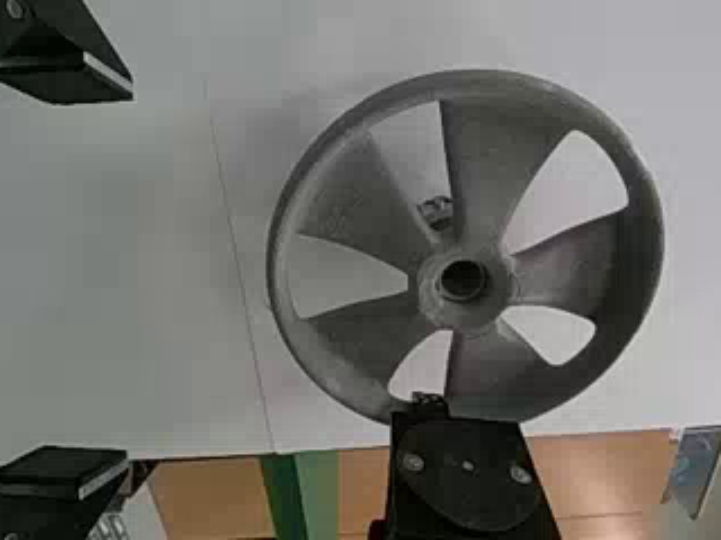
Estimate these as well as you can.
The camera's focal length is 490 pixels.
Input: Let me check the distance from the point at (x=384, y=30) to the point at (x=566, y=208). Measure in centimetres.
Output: about 23.2 cm
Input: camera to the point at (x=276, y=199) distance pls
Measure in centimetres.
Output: about 45.0 cm
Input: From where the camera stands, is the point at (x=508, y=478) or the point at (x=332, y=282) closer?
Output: the point at (x=508, y=478)
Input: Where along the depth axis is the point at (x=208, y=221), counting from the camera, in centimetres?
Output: about 45.9 cm
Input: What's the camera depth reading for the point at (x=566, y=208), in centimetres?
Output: about 45.9 cm
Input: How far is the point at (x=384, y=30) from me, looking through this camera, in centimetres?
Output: about 38.8 cm
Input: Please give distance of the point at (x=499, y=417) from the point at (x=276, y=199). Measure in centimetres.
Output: about 27.8 cm
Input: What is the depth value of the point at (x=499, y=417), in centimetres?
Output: about 41.7 cm
